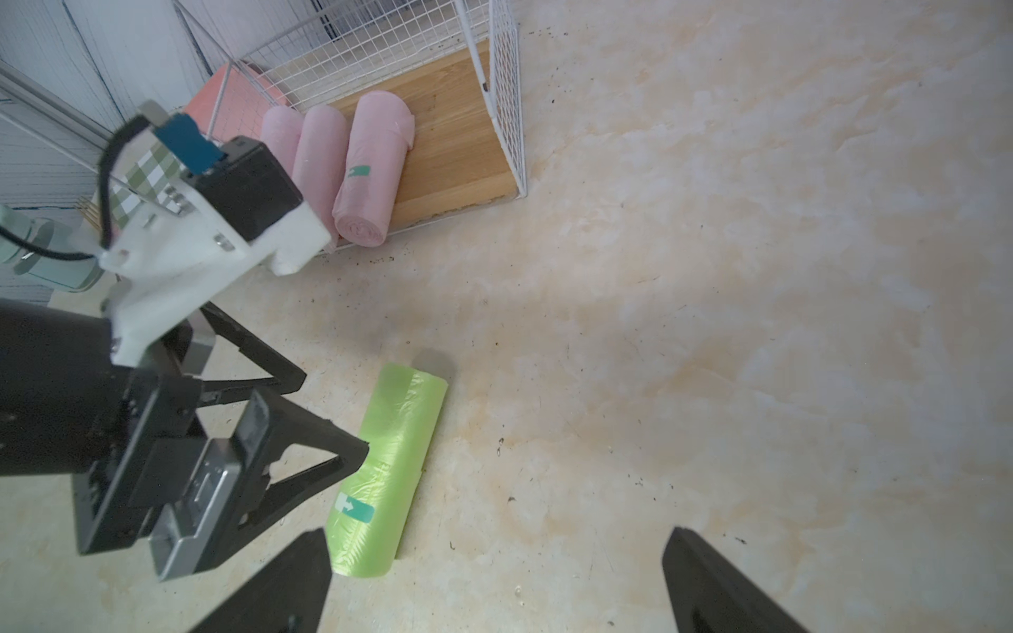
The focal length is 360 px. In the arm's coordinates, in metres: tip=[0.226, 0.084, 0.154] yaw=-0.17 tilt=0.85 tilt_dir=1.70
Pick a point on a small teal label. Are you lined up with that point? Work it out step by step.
Small teal label: at (360, 510)
Spot straight below the gripper: (575, 499)
Error right in the picture ≈ -0.128 m
Error up in the picture ≈ -0.008 m
Picture right, in the arm's axes = (cos(yaw), sin(yaw)) = (cos(-0.17), sin(-0.17)) = (0.986, -0.169)
Picture up, in the arm's axes = (-sin(yaw), cos(yaw)) = (0.169, 0.986)
Move = error right × picture right + error up × picture up = -0.128 × (0.986, -0.169) + (-0.008) × (0.169, 0.986) = (-0.128, 0.014) m
New position = tip + move = (0.226, 0.084) + (-0.128, 0.014) = (0.098, 0.098) m
Length of the move = √((-0.128)² + 0.014²) = 0.129 m
Lined up (within 0.02 m)? 0.129 ≥ 0.02, so no
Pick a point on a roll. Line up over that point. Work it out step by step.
Roll: at (381, 139)
Spot straight below the gripper: (575, 499)
Error right in the picture ≈ -0.140 m
Error up in the picture ≈ 0.265 m
Picture right, in the arm's axes = (cos(yaw), sin(yaw)) = (cos(-0.17), sin(-0.17)) = (0.986, -0.169)
Picture up, in the arm's axes = (-sin(yaw), cos(yaw)) = (0.169, 0.986)
Move = error right × picture right + error up × picture up = -0.140 × (0.986, -0.169) + 0.265 × (0.169, 0.986) = (-0.093, 0.285) m
New position = tip + move = (0.226, 0.084) + (-0.093, 0.285) = (0.133, 0.369) m
Length of the move = √((-0.093)² + 0.285²) = 0.300 m
Already lined up (within 0.02 m)? 0.300 ≥ 0.02, so no
